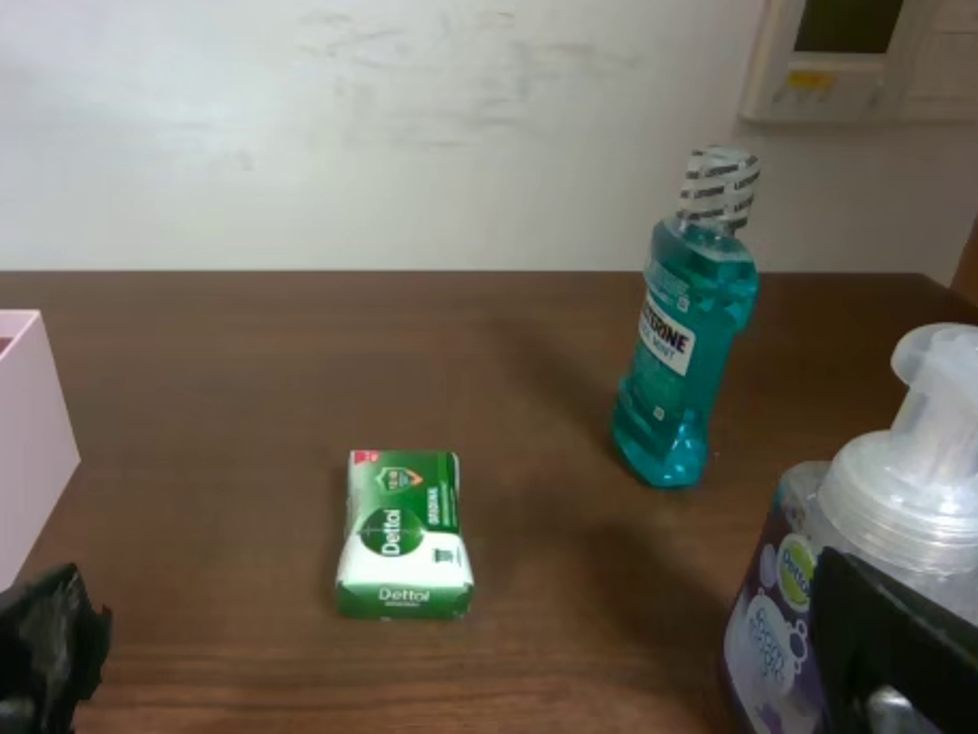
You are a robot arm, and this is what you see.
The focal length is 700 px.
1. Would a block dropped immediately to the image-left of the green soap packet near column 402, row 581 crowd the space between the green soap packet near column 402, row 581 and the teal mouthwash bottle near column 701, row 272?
no
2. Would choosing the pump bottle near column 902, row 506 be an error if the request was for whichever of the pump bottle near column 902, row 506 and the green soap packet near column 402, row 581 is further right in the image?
no
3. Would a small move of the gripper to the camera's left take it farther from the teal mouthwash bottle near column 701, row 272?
yes
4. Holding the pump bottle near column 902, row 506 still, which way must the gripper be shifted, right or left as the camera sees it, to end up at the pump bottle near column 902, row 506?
right
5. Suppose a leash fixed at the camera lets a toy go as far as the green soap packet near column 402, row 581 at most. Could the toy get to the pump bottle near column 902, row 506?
yes
